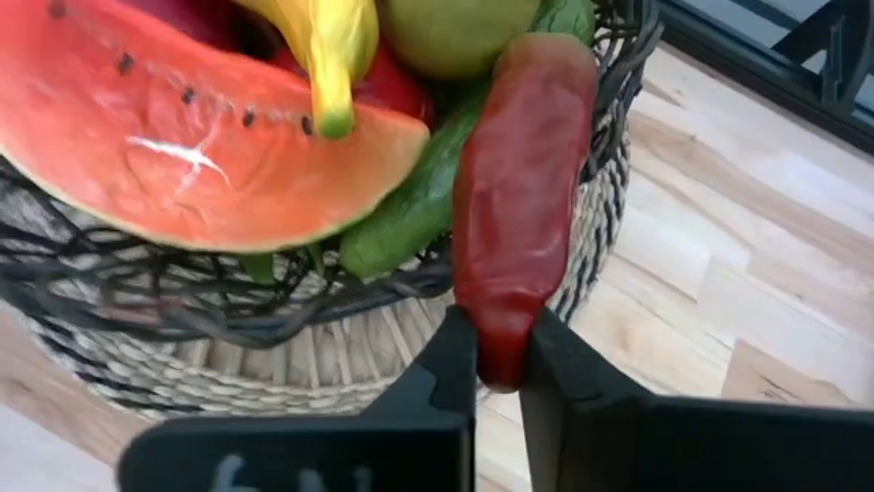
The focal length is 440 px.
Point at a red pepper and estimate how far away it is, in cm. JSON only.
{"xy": [526, 148], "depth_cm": 9.7}
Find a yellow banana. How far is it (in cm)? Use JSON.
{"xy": [329, 28], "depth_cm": 13.1}
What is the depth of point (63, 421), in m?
0.21
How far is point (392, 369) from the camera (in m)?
0.23
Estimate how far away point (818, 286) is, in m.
0.29
